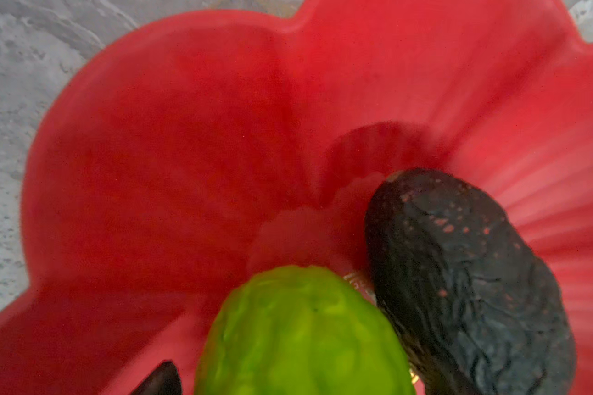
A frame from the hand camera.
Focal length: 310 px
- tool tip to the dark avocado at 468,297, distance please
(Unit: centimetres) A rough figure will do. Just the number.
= 5
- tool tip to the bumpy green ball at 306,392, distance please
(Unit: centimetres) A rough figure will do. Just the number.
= 2
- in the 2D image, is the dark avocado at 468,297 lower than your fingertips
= no
